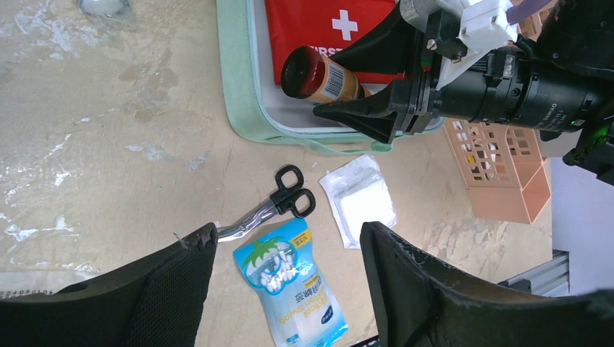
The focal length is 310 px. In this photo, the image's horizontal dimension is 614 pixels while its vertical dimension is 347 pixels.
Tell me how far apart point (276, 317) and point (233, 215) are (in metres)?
0.122

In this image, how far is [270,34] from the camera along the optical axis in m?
0.328

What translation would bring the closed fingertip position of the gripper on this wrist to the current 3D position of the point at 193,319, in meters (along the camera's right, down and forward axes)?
(-0.037, 0.029, -0.032)

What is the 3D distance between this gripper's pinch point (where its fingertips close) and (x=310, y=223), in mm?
228

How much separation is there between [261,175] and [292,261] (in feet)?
0.327

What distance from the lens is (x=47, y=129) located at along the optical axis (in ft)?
0.805

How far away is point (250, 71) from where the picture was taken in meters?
0.246

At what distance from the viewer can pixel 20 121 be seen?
0.779 feet

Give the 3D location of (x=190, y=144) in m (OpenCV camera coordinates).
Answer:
(-0.118, -0.032, 0.303)

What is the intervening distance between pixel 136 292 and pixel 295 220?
0.929 feet

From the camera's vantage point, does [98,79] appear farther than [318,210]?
No

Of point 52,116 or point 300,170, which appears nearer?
point 52,116

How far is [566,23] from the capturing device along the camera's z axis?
6.89 inches

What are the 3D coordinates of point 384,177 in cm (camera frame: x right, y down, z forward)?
(10.3, 0.1, 43.8)

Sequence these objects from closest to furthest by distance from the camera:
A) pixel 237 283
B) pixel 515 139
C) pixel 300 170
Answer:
pixel 237 283 < pixel 300 170 < pixel 515 139

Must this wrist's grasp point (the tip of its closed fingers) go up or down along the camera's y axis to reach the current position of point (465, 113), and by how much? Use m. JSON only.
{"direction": "up", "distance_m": 0.072}

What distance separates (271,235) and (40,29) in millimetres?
263

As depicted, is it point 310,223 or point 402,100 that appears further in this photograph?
point 310,223

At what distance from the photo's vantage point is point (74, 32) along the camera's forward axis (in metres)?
0.254

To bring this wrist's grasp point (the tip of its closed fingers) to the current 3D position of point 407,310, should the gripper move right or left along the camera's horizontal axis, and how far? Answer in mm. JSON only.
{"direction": "right", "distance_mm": 38}

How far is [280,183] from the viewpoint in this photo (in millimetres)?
348

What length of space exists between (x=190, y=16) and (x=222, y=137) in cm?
12.1

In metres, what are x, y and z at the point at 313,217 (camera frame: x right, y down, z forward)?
(0.002, 0.049, 0.376)

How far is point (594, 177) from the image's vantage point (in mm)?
683

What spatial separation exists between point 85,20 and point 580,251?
0.987m

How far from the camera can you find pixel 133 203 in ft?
0.910

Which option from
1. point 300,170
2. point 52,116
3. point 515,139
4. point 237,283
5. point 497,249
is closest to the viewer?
point 52,116
